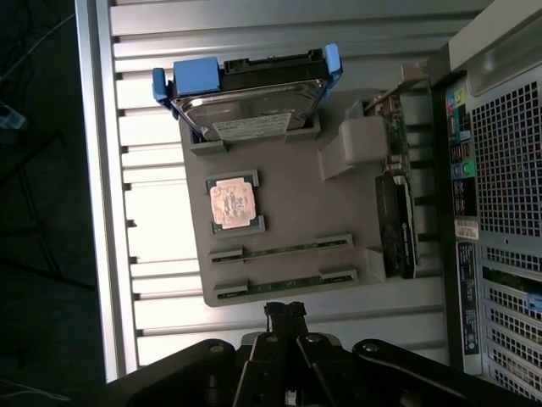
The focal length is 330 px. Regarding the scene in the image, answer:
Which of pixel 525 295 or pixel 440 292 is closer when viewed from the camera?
pixel 525 295

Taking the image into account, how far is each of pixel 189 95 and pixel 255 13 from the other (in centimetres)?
21.2

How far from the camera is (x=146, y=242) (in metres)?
0.36

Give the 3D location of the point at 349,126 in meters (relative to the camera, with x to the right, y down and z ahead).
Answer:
(0.052, -0.053, 0.217)

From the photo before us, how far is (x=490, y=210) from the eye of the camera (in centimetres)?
28.8

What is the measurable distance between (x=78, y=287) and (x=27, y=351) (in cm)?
30.1

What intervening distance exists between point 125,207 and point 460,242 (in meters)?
0.36

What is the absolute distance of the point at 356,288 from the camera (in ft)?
1.18

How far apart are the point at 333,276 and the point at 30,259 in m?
1.23

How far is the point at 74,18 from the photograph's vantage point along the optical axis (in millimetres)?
1166

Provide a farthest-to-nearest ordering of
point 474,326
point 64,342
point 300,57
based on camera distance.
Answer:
point 64,342 > point 474,326 > point 300,57

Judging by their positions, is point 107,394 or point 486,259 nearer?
point 107,394

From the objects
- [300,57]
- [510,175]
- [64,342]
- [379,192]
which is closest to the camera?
[300,57]

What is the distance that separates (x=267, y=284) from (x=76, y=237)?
1.04 m

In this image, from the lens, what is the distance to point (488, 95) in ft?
0.92

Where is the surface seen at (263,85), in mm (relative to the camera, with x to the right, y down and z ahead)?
(-4, -76, 206)

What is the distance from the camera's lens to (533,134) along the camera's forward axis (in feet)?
0.77

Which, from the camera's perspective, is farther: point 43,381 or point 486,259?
point 43,381

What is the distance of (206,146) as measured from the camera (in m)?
0.32

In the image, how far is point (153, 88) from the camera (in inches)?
7.87

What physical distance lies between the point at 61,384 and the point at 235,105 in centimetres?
139.2

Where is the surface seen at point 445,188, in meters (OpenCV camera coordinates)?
(0.185, -0.020, 0.348)

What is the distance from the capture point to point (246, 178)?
1.117 ft
